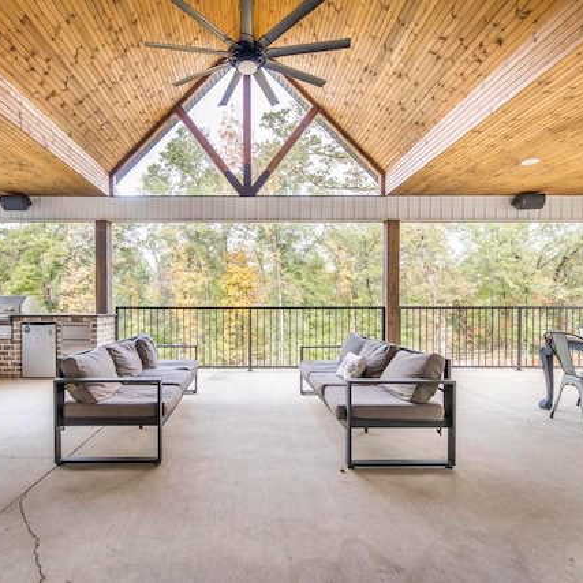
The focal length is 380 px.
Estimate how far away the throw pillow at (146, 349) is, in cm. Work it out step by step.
Edges: (142, 334), (153, 368)
True span ≈ 36.6 cm
Span in the image = sqrt((153 - 142)^2 + (368 - 334)^2) = 36 px
Distance from the camera = focal length * true span / span in the image = 380 * 36.6 / 36 = 386.3 cm
